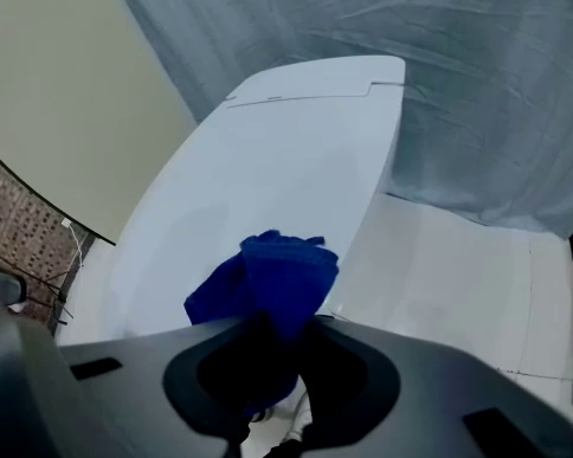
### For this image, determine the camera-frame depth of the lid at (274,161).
The lid at (274,161) sits about 19.4 centimetres away.

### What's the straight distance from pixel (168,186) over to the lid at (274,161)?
I get 19.1 centimetres.

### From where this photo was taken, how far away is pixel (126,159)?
Approximately 63.7 centimetres.

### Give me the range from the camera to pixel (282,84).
Maybe 30.0 centimetres.

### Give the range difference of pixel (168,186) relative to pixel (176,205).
Roughly 3.6 centimetres farther from the camera.

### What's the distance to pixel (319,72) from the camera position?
The camera is 27.8 centimetres from pixel (319,72).

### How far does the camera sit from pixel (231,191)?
About 19.5 centimetres.

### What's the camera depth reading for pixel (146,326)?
Estimated at 15.7 centimetres.

